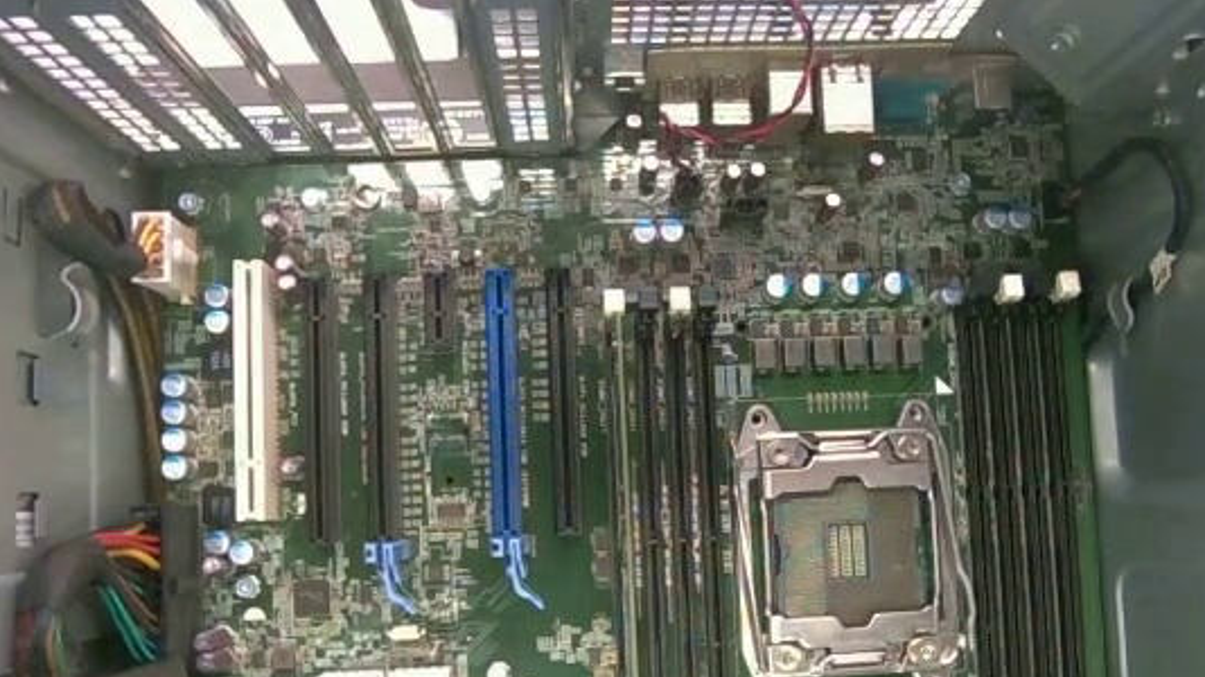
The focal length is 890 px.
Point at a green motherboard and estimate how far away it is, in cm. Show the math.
Pixel: (427, 673)
Edge pixels: (206, 561), (972, 503)
Size in the image = √((972 - 206)² + (561 - 503)²) = 768 px
Real size ≈ 25.8 cm
Depth = focal length · real size / size in the image = 890 · 25.8 / 768 = 29.9 cm
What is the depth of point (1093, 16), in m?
0.24
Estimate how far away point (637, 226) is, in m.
0.30
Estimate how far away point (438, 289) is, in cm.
30.1
